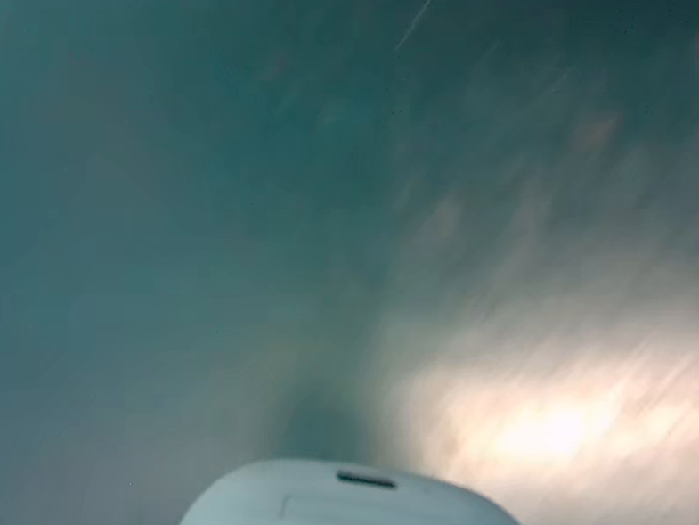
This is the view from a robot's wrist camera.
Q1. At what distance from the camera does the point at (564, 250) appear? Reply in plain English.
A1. It's about 16.9 cm away.

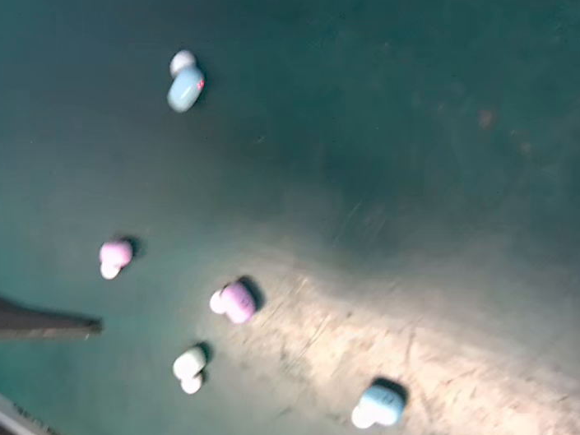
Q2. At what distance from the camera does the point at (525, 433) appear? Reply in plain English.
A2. It's about 26.8 cm away.

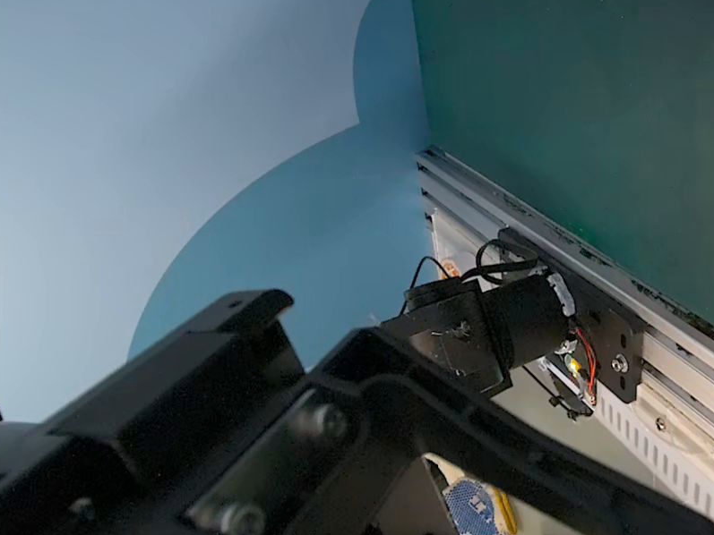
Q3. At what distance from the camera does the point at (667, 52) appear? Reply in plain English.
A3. It's about 29.6 cm away.

